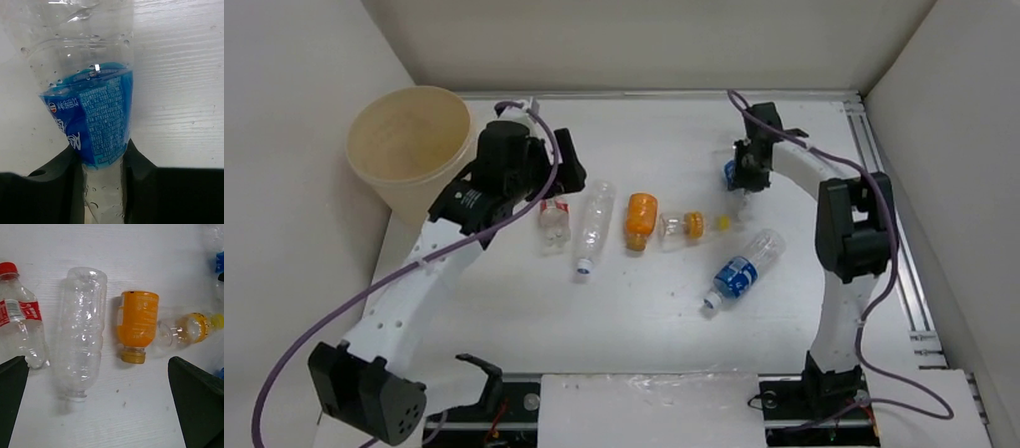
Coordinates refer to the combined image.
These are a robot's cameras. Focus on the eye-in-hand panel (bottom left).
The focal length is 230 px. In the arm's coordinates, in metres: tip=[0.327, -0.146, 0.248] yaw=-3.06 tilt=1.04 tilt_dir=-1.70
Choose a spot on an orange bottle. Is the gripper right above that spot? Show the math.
Orange bottle: pixel (137, 324)
Spot straight below the gripper: (53, 361)
Gap right in the image ~ 0.120 m
Gap up in the image ~ 0.057 m
Image right, in the arm's axes = (cos(yaw), sin(yaw)) = (cos(-3.06), sin(-3.06)) = (-0.997, -0.082)
Image up, in the arm's axes = (-sin(yaw), cos(yaw)) = (0.082, -0.997)
Move = gap right * image right + gap up * image up = 0.120 * (-0.997, -0.082) + 0.057 * (0.082, -0.997) = (-0.115, -0.067) m
New position = tip + move = (0.327, -0.146) + (-0.115, -0.067) = (0.212, -0.213) m
Length of the move = sqrt((-0.115)**2 + (-0.067)**2) = 0.133 m
Lined up (within 0.02 m)? 0.133 >= 0.02, so no
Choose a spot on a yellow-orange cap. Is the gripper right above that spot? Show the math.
Yellow-orange cap: pixel (219, 321)
Spot straight below the gripper: (53, 361)
Gap right in the image ~ 0.304 m
Gap up in the image ~ 0.074 m
Image right, in the arm's axes = (cos(yaw), sin(yaw)) = (cos(-3.06), sin(-3.06)) = (-0.997, -0.082)
Image up, in the arm's axes = (-sin(yaw), cos(yaw)) = (0.082, -0.997)
Move = gap right * image right + gap up * image up = 0.304 * (-0.997, -0.082) + 0.074 * (0.082, -0.997) = (-0.297, -0.099) m
New position = tip + move = (0.327, -0.146) + (-0.297, -0.099) = (0.030, -0.245) m
Length of the move = sqrt((-0.297)**2 + (-0.099)**2) = 0.313 m
Lined up (within 0.02 m)? 0.313 >= 0.02, so no
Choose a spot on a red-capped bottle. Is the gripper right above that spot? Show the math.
Red-capped bottle: pixel (18, 324)
Spot straight below the gripper: (53, 361)
Gap right in the image ~ -0.052 m
Gap up in the image ~ 0.047 m
Image right, in the arm's axes = (cos(yaw), sin(yaw)) = (cos(-3.06), sin(-3.06)) = (-0.997, -0.082)
Image up, in the arm's axes = (-sin(yaw), cos(yaw)) = (0.082, -0.997)
Move = gap right * image right + gap up * image up = -0.052 * (-0.997, -0.082) + 0.047 * (0.082, -0.997) = (0.056, -0.043) m
New position = tip + move = (0.327, -0.146) + (0.056, -0.043) = (0.383, -0.189) m
Length of the move = sqrt(0.056**2 + (-0.043)**2) = 0.071 m
Lined up (within 0.02 m)? 0.071 >= 0.02, so no
